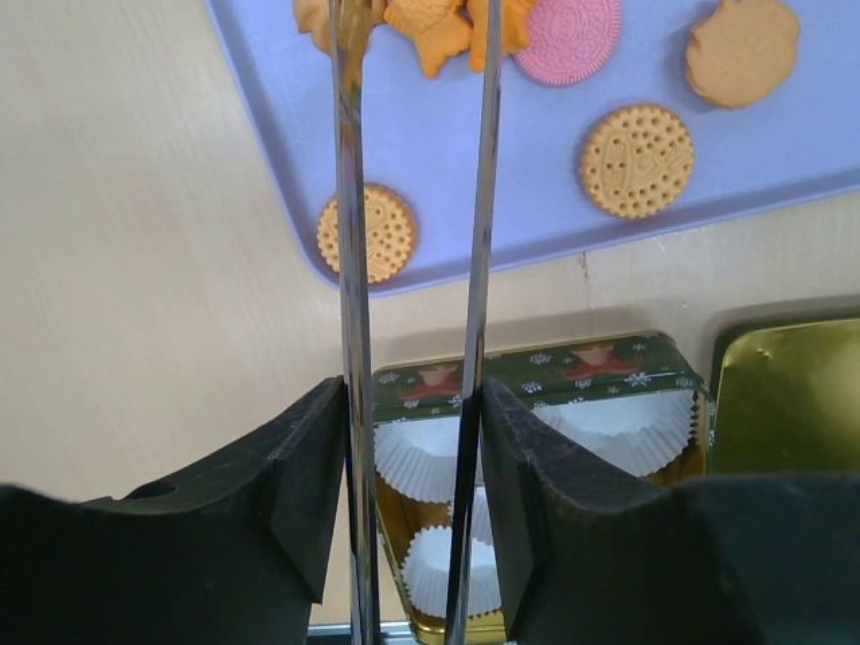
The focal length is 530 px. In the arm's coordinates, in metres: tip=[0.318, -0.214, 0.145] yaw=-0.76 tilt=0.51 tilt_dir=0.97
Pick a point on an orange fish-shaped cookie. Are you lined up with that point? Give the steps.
Orange fish-shaped cookie: at (440, 32)
Going straight down, the gripper lands at: (443, 267)
Error right in the image: about -0.001 m
Error up in the image: about 0.101 m
Image right, in the arm's axes = (cos(yaw), sin(yaw)) = (cos(-0.76), sin(-0.76)) = (0.725, -0.689)
Image up, in the arm's axes = (-sin(yaw), cos(yaw)) = (0.689, 0.725)
Move = error right * image right + error up * image up = -0.001 * (0.725, -0.689) + 0.101 * (0.689, 0.725) = (0.069, 0.074) m
New position = tip + move = (0.318, -0.214) + (0.069, 0.074) = (0.387, -0.140) m
Length of the move = sqrt(0.069^2 + 0.074^2) = 0.101 m
Lined up (within 0.02 m)? 0.101 >= 0.02, so no
